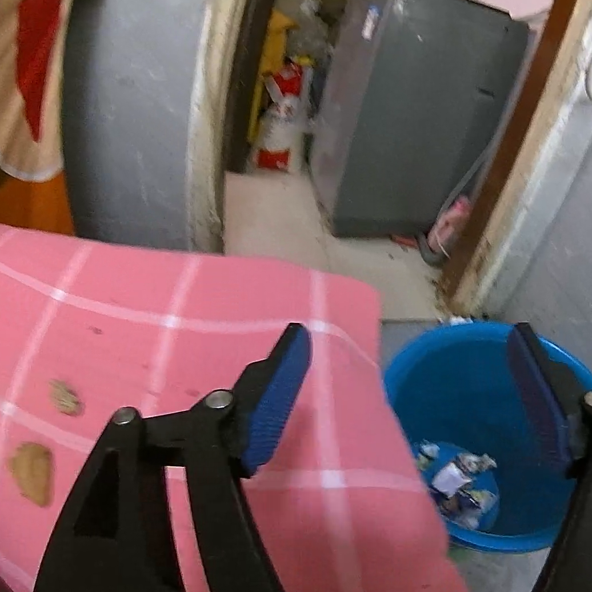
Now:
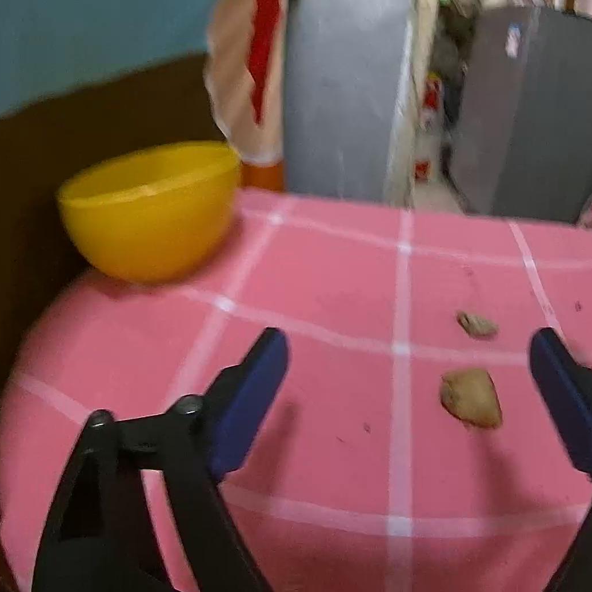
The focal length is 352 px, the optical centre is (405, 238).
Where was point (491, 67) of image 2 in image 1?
[355, 50]
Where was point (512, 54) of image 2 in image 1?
[367, 36]
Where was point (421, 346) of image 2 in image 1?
[19, 408]
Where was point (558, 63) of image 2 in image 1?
[417, 46]
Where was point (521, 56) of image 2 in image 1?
[375, 39]
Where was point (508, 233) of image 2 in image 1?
[176, 277]
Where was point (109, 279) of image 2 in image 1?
out of view
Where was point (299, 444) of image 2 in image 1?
out of view
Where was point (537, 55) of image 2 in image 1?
[392, 38]
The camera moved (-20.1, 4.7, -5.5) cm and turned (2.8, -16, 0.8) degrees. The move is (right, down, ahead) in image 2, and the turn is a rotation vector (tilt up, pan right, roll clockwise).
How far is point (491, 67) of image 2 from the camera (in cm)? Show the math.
Match in image 1: (355, 50)
Lens distortion: too large to triangulate
Depth by eye ≈ 112.6 cm
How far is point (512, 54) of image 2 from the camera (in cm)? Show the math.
Match in image 1: (367, 36)
Lens distortion: too large to triangulate
Depth by eye ≈ 97.3 cm
